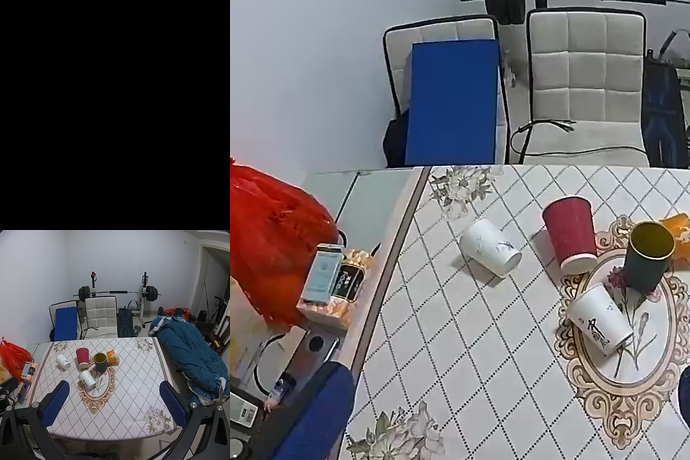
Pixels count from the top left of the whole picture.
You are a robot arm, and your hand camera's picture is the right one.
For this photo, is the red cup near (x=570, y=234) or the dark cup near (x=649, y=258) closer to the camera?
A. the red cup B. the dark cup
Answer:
B
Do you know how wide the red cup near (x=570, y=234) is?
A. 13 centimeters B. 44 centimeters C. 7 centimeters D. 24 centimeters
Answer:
C
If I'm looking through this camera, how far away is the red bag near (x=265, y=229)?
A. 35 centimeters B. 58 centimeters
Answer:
B
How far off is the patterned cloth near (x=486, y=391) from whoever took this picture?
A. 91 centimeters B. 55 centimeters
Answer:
B
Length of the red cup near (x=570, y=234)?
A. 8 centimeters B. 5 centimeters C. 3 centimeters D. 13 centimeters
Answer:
D
